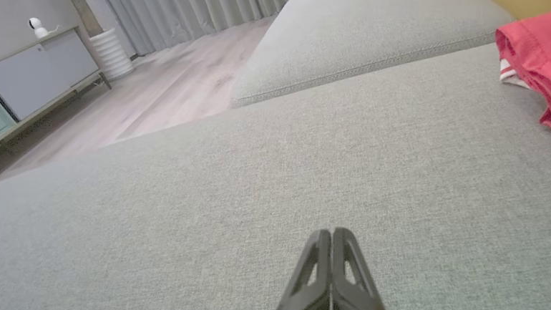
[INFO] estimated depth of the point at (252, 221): 26cm.
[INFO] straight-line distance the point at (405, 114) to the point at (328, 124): 7cm.
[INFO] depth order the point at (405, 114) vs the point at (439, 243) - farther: The point at (405, 114).
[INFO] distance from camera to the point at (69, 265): 30cm.
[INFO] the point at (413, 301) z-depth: 16cm.
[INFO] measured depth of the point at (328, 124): 34cm.
